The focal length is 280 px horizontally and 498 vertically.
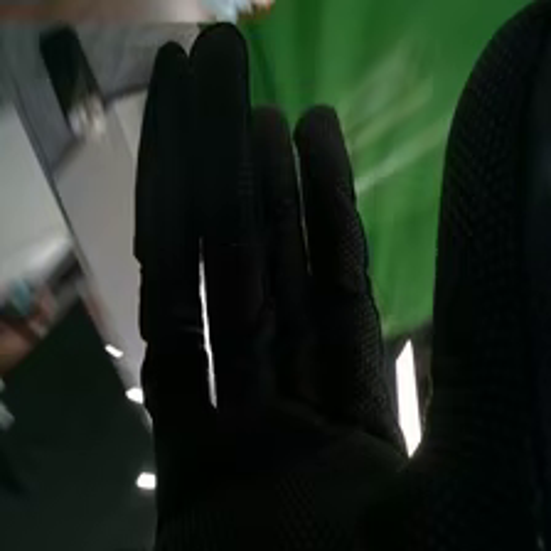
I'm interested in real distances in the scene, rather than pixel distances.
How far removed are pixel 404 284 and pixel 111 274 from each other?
3073mm

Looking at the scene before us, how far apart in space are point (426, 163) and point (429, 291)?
0.430 m

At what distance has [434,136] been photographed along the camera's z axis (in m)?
1.309

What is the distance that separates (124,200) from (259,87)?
6.797ft

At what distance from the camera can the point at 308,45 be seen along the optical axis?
53.63 inches

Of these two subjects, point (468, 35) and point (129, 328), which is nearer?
point (468, 35)

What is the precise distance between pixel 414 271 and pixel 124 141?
2710mm

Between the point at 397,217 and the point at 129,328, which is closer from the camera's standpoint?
the point at 397,217

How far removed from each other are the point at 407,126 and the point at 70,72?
1.951 m

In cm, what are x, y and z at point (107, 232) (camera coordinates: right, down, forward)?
(-189.2, -25.6, 305.1)

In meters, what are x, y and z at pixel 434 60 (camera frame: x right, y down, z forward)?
(0.694, -0.534, 1.226)

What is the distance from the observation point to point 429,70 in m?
1.241

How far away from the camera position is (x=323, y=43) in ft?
4.384

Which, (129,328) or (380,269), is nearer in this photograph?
(380,269)

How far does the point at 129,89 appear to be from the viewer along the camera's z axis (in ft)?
8.726

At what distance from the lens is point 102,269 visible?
10.439ft

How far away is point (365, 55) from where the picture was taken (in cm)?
129.6

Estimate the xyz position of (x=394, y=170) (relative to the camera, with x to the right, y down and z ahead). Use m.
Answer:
(0.588, -0.291, 1.398)

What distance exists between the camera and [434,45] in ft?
3.969

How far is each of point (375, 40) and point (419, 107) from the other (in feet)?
0.891

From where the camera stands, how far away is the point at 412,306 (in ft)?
5.261
